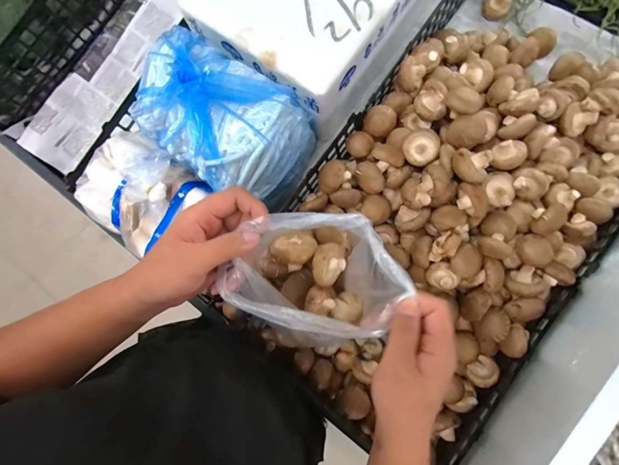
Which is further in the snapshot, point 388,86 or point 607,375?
point 388,86

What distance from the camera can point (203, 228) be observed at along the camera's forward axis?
27.4 cm

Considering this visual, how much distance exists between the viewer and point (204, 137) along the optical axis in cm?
41.2

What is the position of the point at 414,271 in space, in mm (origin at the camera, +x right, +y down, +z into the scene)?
(162, 60, 515)

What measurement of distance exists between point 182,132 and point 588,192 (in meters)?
0.577

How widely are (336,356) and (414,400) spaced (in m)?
0.279

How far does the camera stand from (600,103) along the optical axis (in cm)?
45.1

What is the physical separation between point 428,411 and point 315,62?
0.414 metres

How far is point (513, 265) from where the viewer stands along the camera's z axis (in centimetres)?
48.7

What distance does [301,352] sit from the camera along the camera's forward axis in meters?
0.512

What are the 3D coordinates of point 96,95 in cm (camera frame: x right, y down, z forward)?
(-41.8, -27.0, 61.5)

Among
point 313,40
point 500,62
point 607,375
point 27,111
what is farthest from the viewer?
point 27,111

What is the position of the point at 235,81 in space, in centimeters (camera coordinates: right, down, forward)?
(-9.1, -18.5, 38.9)

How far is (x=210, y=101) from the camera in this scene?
402 millimetres

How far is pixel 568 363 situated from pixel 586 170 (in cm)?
27.5

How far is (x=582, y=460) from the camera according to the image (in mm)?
342

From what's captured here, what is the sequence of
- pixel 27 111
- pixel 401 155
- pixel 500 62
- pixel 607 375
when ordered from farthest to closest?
pixel 27 111 → pixel 500 62 → pixel 401 155 → pixel 607 375

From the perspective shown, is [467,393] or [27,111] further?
[27,111]

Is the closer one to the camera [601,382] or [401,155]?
[601,382]

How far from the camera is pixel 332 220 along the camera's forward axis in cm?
30.3

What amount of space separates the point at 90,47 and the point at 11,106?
192mm

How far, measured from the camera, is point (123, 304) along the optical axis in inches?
10.90

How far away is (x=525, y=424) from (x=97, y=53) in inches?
35.66
